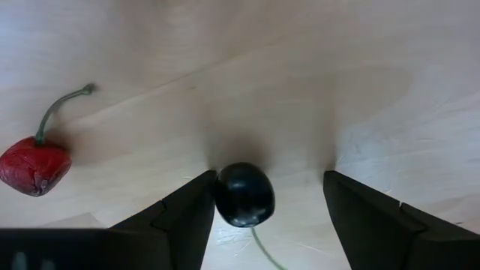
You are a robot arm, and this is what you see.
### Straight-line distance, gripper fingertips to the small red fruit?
87 millimetres

